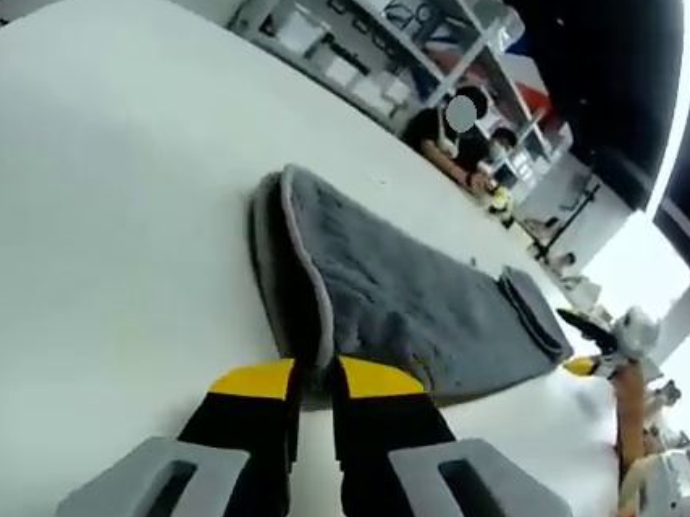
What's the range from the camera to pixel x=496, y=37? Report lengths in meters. Around 2.349 m.
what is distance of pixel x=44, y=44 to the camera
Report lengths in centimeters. Around 14.3 cm.
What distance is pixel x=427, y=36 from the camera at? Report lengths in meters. Around 2.698 m.
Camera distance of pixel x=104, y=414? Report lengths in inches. Around 2.8 in.
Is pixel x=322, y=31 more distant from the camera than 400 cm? No.
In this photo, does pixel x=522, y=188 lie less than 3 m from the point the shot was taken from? No.
